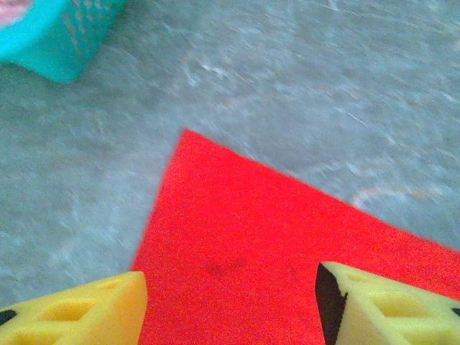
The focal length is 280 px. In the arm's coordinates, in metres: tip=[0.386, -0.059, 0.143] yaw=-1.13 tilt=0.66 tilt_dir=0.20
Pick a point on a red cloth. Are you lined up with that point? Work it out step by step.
Red cloth: pixel (238, 237)
Going straight down, the gripper lands at: (201, 249)
Gap right in the image ≈ 0.029 m
Gap up in the image ≈ 0.008 m
Image right, in the arm's axes = (cos(yaw), sin(yaw)) = (cos(-1.13), sin(-1.13)) = (0.427, -0.904)
Image up, in the arm's axes = (-sin(yaw), cos(yaw)) = (0.904, 0.427)
Move = gap right × image right + gap up × image up = 0.029 × (0.427, -0.904) + 0.008 × (0.904, 0.427) = (0.020, -0.023) m
New position = tip + move = (0.386, -0.059) + (0.020, -0.023) = (0.406, -0.082) m
Length of the move = √(0.020² + (-0.023)²) = 0.030 m
Lined up (within 0.02 m)? 0.030 ≥ 0.02, so no
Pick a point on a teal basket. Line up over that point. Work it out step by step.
Teal basket: pixel (60, 35)
Going straight down, the gripper lands at: (201, 249)
Gap right in the image ≈ -0.090 m
Gap up in the image ≈ 0.129 m
Image right, in the arm's axes = (cos(yaw), sin(yaw)) = (cos(-1.13), sin(-1.13)) = (0.427, -0.904)
Image up, in the arm's axes = (-sin(yaw), cos(yaw)) = (0.904, 0.427)
Move = gap right × image right + gap up × image up = -0.090 × (0.427, -0.904) + 0.129 × (0.904, 0.427) = (0.078, 0.136) m
New position = tip + move = (0.386, -0.059) + (0.078, 0.136) = (0.464, 0.077) m
Length of the move = √(0.078² + 0.136²) = 0.157 m
Lined up before moving (within 0.02 m)? 0.157 ≥ 0.02, so no
